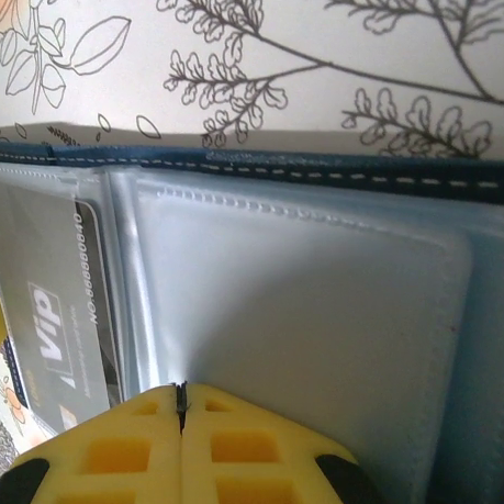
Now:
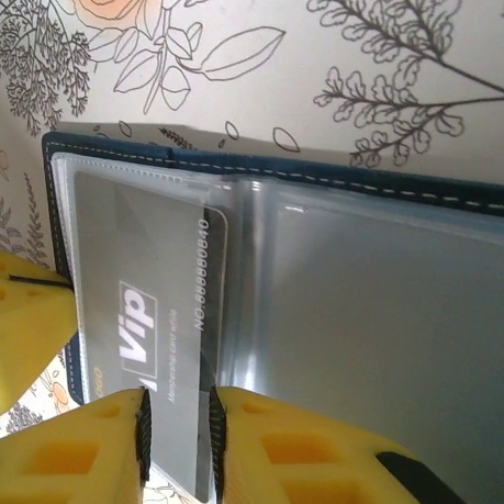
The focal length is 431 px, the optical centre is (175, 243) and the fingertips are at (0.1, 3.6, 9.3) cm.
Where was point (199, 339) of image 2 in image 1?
[96, 333]
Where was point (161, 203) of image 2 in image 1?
[43, 201]
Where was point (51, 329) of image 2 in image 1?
out of view
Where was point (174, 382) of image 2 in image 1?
[86, 377]
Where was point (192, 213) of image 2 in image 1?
[68, 208]
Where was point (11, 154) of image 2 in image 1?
out of view
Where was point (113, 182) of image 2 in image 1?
[5, 185]
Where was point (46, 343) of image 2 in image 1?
out of view
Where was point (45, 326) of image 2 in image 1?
out of view
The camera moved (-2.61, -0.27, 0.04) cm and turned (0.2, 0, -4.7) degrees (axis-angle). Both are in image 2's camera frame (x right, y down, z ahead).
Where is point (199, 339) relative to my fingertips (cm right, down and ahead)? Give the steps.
Same point in image 1: (96, 333)
Lens distortion: small
Without the rotation = (96, 333) rotated by (-0.2, 0, 4.7) degrees = (89, 328)
Shift in x = 89 - 199 = -110 px
Pixels from centre = 89 - 175 = -86 px
Depth = (focal length * move right - pixels from centre * move ahead) / shift = (431 * (-2.61) - (-86) * 0.04) / (-110) = (-1124.91 - (-3.44)) / (-110) = -1121.47 / (-110) = 10.2 cm
Right of the camera = (x - centre x) * depth / focal length = (199 - 175) * 10.2 / 431 = 0.6 cm
Down from the camera = (y - centre y) * depth / focal length = (339 - 243) * 10.2 / 431 = 2.3 cm
From the fingertips = (right, down, depth) - fingertips = (0.6, 2.3, 10.2) - (0.1, 3.6, 9.3) = (0.5, -1.3, 0.9) cm
Is that point where the fingertips would close? maybe
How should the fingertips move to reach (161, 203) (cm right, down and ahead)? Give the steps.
Same point in image 1: (43, 201)
Lens distortion: small
Without the rotation = (43, 201) rotated by (-0.2, 0, 4.7) degrees = (47, 192)
Shift in x = 47 - 161 = -114 px
Pixels from centre = 47 - 175 = -128 px
Depth = (focal length * move right - pixels from centre * move ahead) / shift = (431 * (-2.61) - (-128) * 0.04) / (-114) = (-1124.91 - (-5.12)) / (-114) = -1119.79 / (-114) = 9.8 cm
Right of the camera = (x - centre x) * depth / focal length = (161 - 175) * 9.8 / 431 = -0.3 cm
Down from the camera = (y - centre y) * depth / focal length = (203 - 243) * 9.8 / 431 = -0.9 cm
From the fingertips = (right, down, depth) - fingertips = (-0.3, -0.9, 9.8) - (0.1, 3.6, 9.3) = (-0.4, -4.5, 0.5) cm
Is that point where the fingertips would close? no
